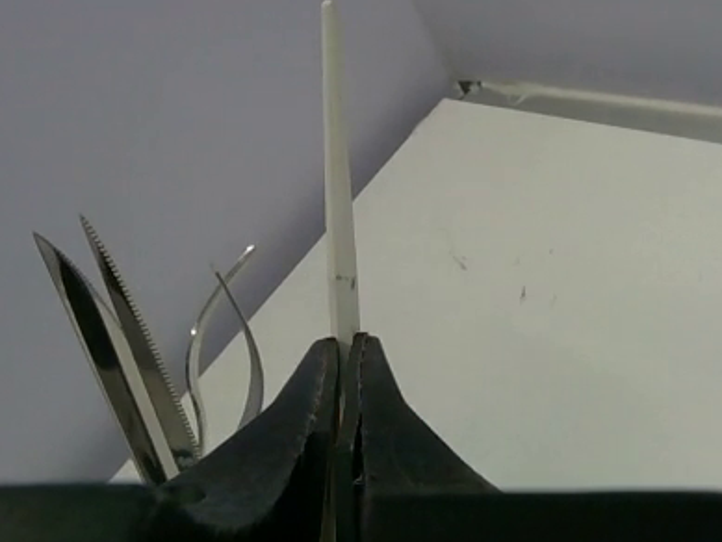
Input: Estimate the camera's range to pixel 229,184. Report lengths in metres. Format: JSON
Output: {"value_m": 0.521}
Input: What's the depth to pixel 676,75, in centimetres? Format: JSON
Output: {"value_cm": 46.3}
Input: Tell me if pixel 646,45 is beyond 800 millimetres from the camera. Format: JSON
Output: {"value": false}
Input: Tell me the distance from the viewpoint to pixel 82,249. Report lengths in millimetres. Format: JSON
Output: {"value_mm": 468}
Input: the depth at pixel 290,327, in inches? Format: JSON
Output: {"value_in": 19.7}
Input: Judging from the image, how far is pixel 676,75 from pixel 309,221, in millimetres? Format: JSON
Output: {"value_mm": 280}
